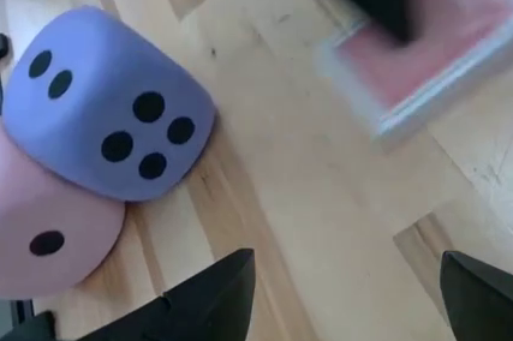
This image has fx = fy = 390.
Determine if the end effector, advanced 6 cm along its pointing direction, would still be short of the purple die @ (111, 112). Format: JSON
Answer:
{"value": true}
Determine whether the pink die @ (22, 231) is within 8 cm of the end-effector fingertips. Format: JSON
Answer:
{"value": false}
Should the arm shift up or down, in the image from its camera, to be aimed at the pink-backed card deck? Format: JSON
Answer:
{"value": "up"}
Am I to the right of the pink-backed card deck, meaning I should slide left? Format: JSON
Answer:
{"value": false}
